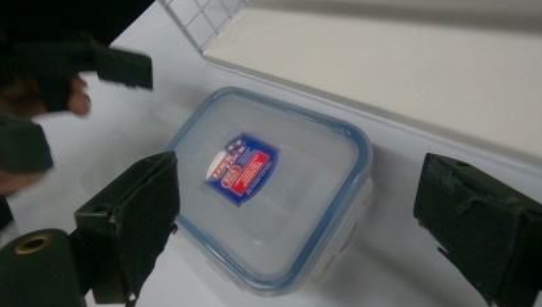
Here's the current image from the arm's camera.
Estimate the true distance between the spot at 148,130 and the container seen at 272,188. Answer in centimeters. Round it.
around 20 cm
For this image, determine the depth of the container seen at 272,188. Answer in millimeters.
around 143 mm
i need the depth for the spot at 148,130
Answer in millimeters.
around 296 mm
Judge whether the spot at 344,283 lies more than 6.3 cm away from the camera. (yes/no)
yes
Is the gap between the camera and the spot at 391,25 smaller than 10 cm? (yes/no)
no
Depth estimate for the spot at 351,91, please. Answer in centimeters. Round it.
around 20 cm
